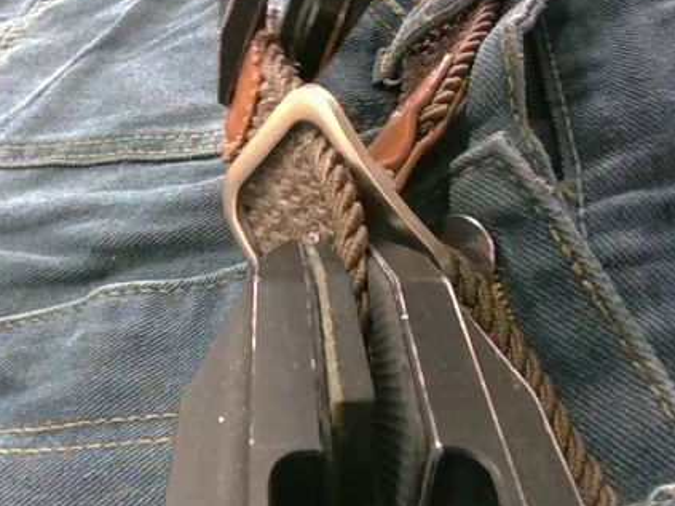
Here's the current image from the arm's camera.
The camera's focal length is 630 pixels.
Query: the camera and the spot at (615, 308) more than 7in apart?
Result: no
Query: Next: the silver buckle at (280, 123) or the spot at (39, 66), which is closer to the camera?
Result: the silver buckle at (280, 123)
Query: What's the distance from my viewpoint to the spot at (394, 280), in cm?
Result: 7.5cm
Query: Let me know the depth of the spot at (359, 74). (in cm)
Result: 18.5cm
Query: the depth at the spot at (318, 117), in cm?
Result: 10.0cm
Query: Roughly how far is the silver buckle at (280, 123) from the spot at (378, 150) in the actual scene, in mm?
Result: 28mm
